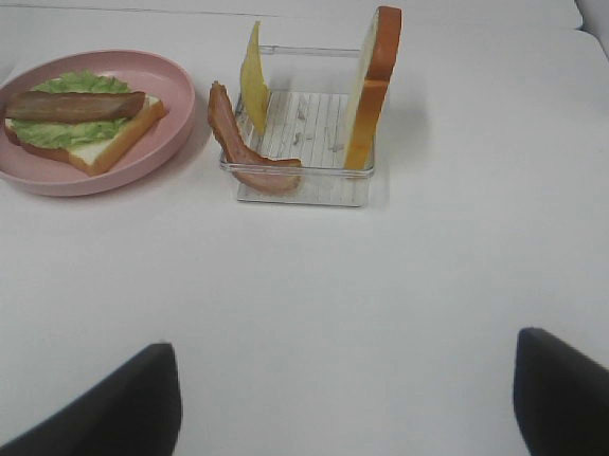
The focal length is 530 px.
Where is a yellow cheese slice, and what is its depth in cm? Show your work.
Position in the image: (255, 92)
Opposite edges: (247, 44), (261, 133)
Apparent span = √((261 − 247)² + (133 − 44)²) = 90 px
Real span ≈ 8.5 cm
Depth = focal length × real span / apparent span = 530 × 8.5 / 90 = 50.1 cm
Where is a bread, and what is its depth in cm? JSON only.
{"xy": [379, 47], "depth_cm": 42.1}
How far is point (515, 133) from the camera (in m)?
0.549
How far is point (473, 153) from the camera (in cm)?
52.9
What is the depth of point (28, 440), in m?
0.079
